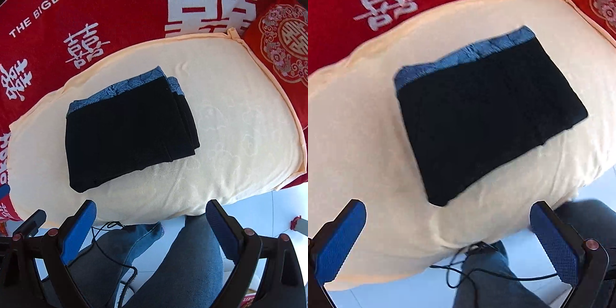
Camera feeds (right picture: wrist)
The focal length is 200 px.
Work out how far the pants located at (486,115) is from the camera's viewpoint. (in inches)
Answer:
10.6
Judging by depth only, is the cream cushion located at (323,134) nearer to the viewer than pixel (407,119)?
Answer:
nope
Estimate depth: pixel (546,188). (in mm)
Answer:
341
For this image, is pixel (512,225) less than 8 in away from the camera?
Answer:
nope
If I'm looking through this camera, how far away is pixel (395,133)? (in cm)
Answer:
35.5
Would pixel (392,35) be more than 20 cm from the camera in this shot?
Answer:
yep
